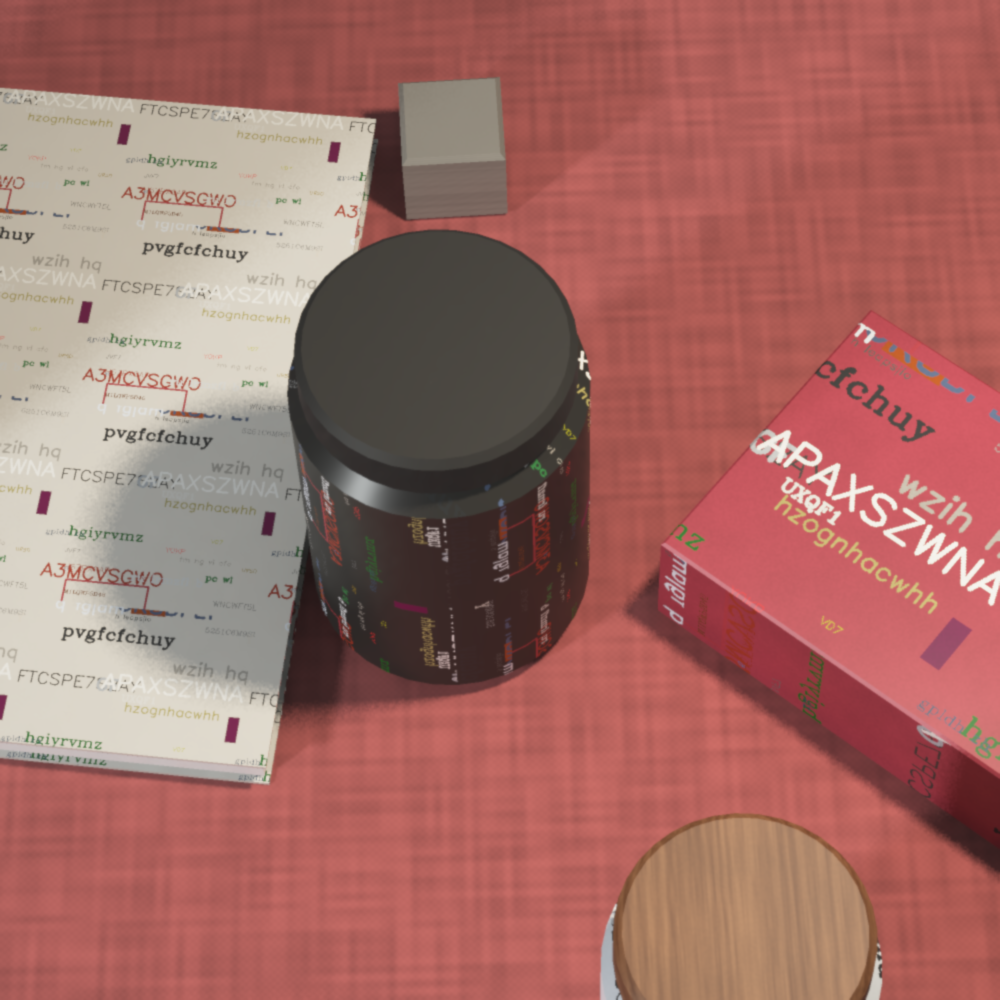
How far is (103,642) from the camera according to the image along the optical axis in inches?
32.86

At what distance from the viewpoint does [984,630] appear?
80.0 centimetres

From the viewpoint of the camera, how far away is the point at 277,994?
79.7 centimetres

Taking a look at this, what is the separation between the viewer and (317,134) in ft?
3.003

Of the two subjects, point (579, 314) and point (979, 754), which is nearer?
point (979, 754)

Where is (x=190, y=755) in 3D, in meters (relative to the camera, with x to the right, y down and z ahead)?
(-0.081, 0.067, 0.818)

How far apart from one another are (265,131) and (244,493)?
122mm

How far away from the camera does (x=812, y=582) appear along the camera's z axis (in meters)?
0.808

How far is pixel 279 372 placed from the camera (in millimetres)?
875

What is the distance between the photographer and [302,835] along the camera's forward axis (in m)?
0.818

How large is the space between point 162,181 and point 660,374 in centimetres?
15.6

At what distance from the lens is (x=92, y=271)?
0.893m

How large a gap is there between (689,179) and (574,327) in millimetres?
173

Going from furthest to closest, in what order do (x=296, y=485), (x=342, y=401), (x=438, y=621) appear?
(x=296, y=485)
(x=438, y=621)
(x=342, y=401)

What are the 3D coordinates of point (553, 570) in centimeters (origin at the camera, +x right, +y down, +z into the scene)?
(1.4, 1.8, 80.2)

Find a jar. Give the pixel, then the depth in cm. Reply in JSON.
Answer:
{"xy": [443, 455], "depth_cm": 73.8}

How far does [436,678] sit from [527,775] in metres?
0.035

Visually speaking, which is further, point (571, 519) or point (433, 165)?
point (433, 165)
